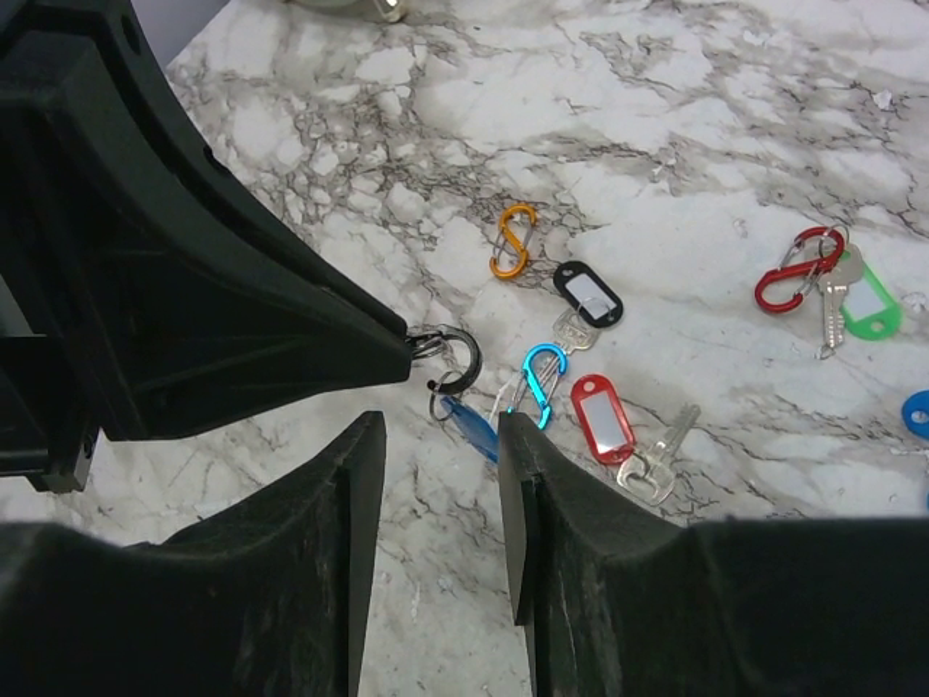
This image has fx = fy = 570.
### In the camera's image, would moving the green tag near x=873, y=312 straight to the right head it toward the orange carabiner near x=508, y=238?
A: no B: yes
A: no

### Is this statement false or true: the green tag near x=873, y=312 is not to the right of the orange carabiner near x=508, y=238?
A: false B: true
A: false

